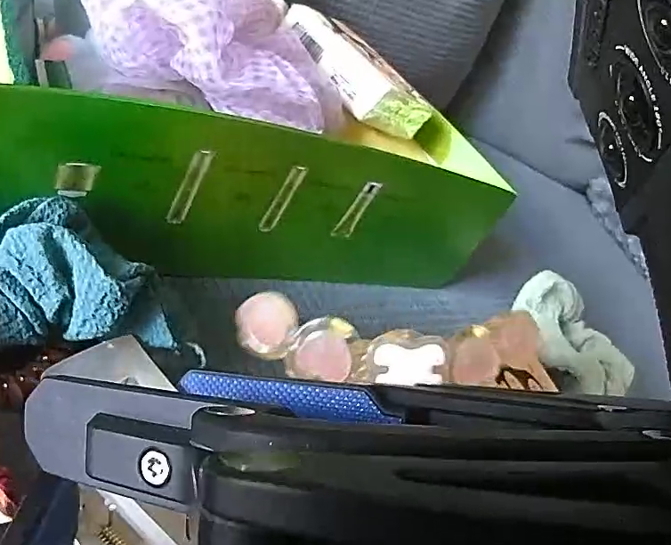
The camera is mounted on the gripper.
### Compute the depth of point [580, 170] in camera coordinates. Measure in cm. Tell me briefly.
The camera is 72.9 centimetres from point [580, 170].

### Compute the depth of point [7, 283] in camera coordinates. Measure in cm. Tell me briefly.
The camera is 11.6 centimetres from point [7, 283].

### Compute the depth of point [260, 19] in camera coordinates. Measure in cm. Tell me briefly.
The camera is 21.6 centimetres from point [260, 19].

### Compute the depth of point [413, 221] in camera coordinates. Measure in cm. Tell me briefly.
The camera is 23.9 centimetres from point [413, 221].

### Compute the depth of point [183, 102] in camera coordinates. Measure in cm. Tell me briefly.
The camera is 18.8 centimetres from point [183, 102].

